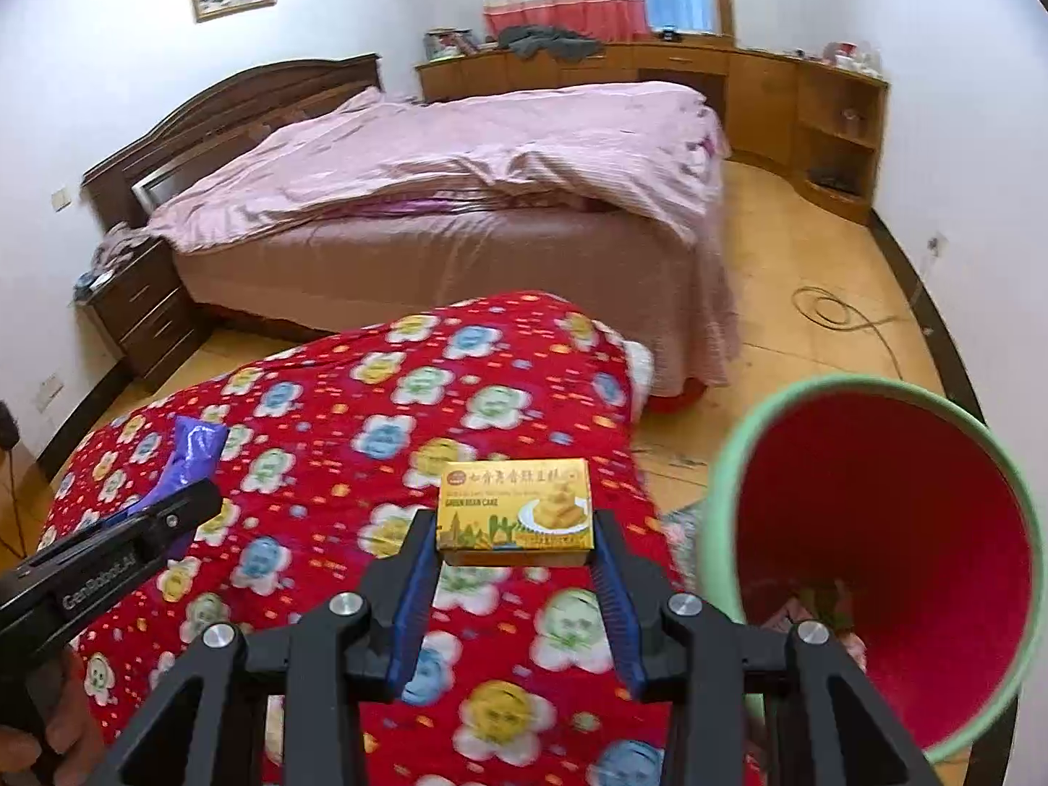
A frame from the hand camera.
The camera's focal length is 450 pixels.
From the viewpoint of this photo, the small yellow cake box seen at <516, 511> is 11.4 cm away.
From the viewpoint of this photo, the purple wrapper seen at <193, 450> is 17.8 cm away.
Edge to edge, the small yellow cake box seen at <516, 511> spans 4.1 cm.
